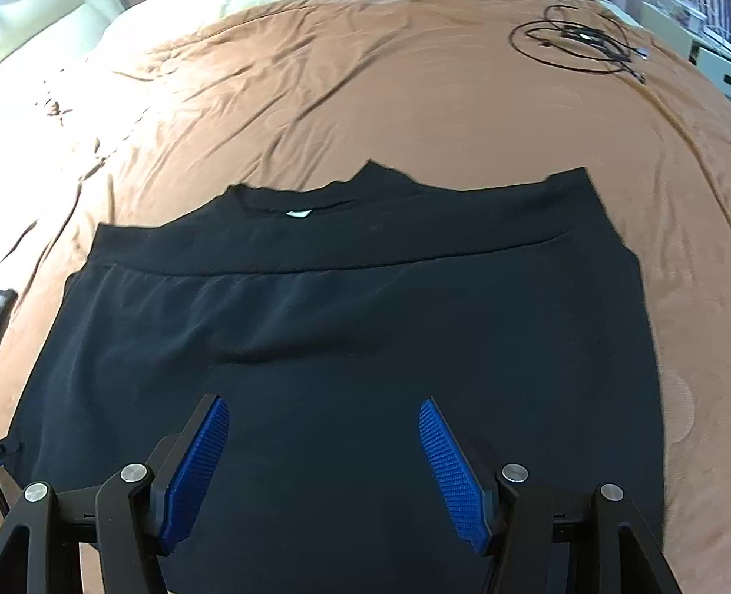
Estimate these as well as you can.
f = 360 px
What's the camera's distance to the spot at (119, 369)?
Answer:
The spot at (119, 369) sits about 27.7 centimeters away.
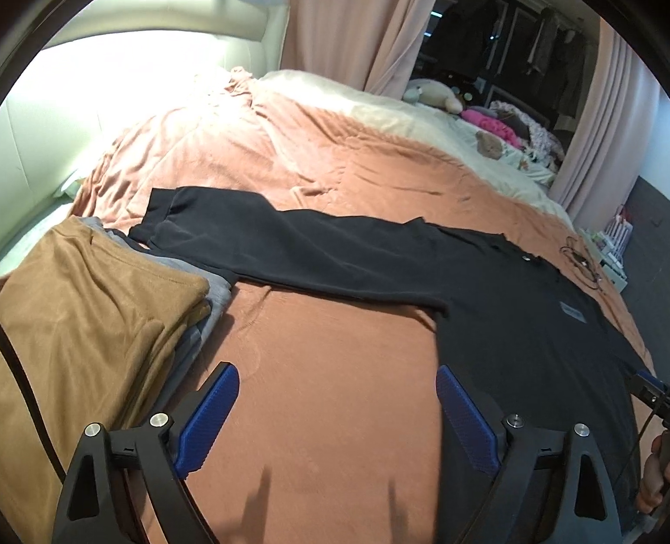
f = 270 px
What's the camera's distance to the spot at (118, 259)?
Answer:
The spot at (118, 259) sits about 18.8 centimeters away.
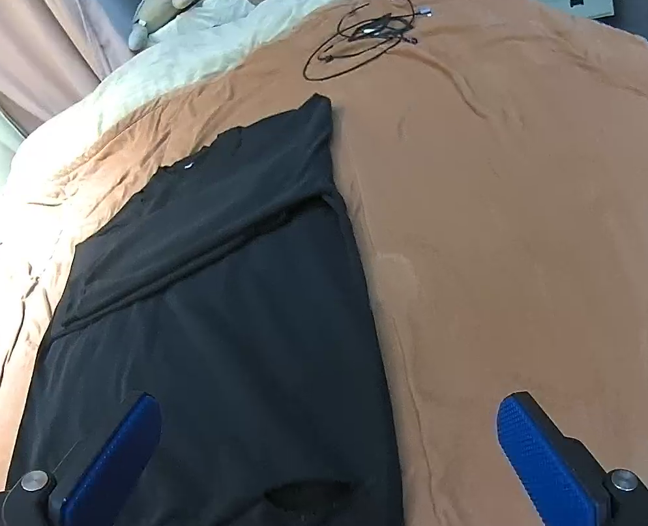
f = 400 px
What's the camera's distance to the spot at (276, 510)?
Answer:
The spot at (276, 510) sits about 24.4 centimeters away.
